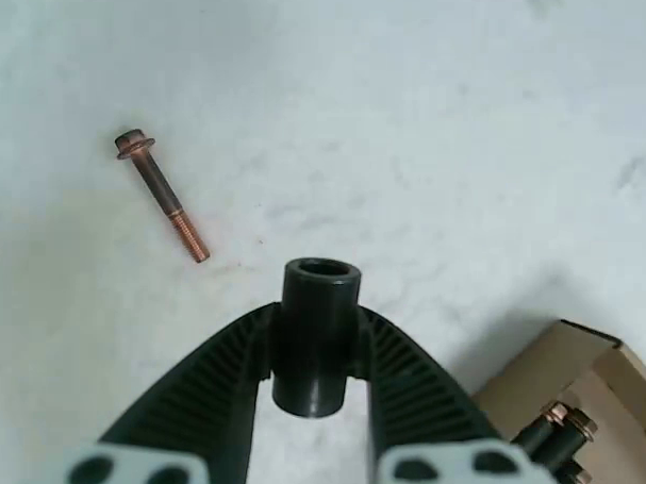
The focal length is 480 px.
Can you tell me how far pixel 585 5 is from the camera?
26.2cm

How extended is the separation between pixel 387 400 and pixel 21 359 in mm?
236

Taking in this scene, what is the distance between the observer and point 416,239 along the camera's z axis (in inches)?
10.39

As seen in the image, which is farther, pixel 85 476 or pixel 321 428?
pixel 321 428

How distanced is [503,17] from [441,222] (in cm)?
11.5

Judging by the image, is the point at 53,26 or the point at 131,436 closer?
the point at 131,436

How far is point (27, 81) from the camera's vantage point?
0.238 m

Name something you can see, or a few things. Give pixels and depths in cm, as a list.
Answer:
- black sleeve [318, 330]: 11.8 cm
- bolt [161, 194]: 23.5 cm

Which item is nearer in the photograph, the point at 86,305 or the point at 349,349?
the point at 349,349

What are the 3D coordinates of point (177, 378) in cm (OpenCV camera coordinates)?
(-2.9, 2.8, 9.8)

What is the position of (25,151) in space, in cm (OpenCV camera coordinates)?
(-14.8, -4.5, 24.1)

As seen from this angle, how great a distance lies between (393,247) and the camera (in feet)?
0.864

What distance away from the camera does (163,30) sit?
0.788ft

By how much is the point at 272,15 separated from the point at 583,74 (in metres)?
0.173

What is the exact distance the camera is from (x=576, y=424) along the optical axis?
0.829 ft

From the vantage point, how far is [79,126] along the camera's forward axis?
0.242m

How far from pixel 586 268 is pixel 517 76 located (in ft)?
0.379

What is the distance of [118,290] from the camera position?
0.832ft
